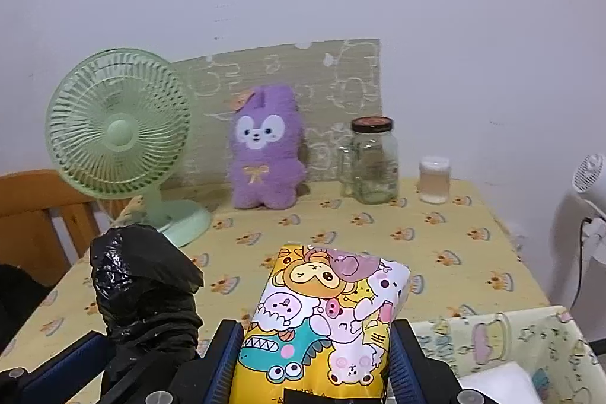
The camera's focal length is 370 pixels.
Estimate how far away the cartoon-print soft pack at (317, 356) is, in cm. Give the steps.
True span ≈ 4.5 cm
Endpoints: (241, 345), (388, 367)
Apparent span = sqrt((388 - 241)^2 + (367 - 345)^2) = 149 px
Distance = focal length * true span / apparent span = 370 * 4.5 / 149 = 11.2 cm
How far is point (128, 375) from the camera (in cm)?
11.4
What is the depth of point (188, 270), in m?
0.16
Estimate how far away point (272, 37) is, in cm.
59.8
